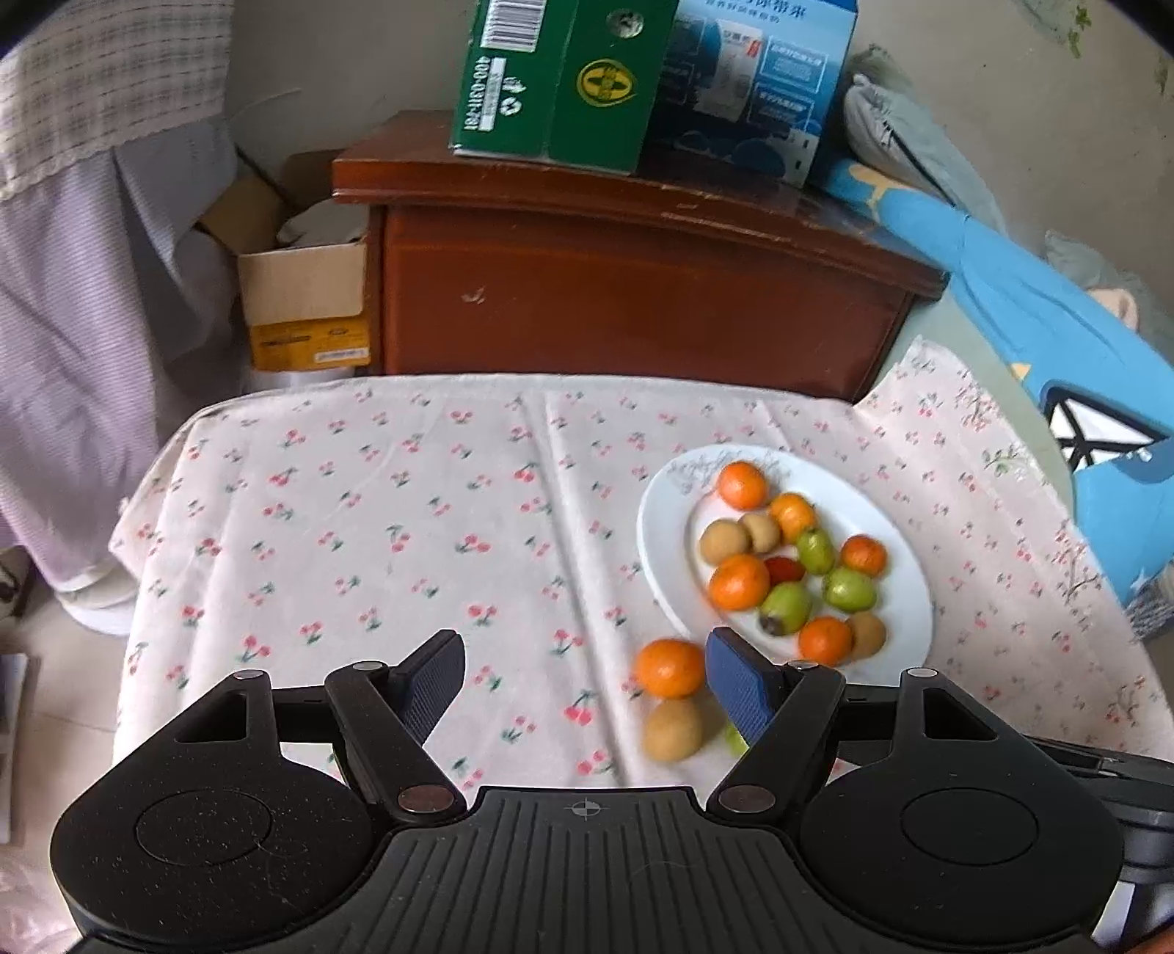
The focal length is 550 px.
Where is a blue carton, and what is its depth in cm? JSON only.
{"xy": [752, 71], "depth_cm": 41.5}
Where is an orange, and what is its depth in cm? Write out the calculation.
Position in the image: (670, 667)
Edges: (669, 638), (669, 698)
Span in the image = 698 - 638 = 60 px
Actual span ~ 2.7 cm
Depth = focal length * actual span / span in the image = 550 * 2.7 / 60 = 24.8 cm
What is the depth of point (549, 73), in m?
0.237
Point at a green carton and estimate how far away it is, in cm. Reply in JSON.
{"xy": [560, 78], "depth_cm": 24.0}
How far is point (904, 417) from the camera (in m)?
0.437
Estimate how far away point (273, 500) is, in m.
0.283
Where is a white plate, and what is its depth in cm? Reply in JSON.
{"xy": [679, 505], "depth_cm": 32.9}
